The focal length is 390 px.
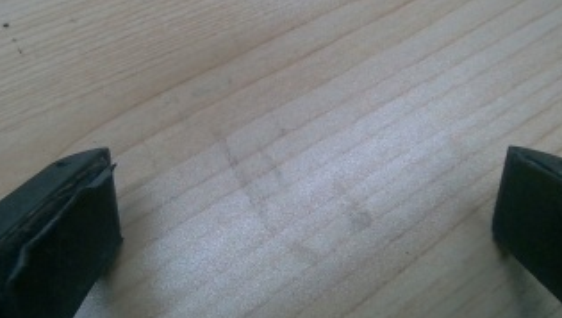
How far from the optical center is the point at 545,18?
0.425 feet

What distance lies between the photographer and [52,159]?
4.08 inches

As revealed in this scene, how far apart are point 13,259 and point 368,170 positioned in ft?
0.266

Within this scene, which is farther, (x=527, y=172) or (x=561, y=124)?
(x=561, y=124)

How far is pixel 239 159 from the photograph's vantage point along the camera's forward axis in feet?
0.346

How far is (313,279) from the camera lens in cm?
9.4

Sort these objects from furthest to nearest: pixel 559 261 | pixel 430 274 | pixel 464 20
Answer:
pixel 464 20 → pixel 430 274 → pixel 559 261

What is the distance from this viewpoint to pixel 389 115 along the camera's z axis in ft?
0.369

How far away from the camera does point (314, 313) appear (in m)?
0.091

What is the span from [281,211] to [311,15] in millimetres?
67

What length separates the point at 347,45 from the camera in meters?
0.122

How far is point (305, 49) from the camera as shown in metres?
0.121

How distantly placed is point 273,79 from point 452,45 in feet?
0.192

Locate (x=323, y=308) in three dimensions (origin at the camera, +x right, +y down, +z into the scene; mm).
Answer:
(10, 34, 92)

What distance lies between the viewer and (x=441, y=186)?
105mm

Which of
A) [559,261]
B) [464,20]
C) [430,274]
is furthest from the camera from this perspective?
[464,20]

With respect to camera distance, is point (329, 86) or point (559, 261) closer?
point (559, 261)

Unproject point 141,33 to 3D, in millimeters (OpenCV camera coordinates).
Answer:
(-45, -41, 122)

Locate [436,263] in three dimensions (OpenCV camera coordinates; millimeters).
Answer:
(38, 25, 97)

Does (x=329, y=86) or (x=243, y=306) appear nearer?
(x=243, y=306)

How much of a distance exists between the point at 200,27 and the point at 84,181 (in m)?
0.071

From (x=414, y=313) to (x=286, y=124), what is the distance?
57mm

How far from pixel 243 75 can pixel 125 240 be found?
0.057m
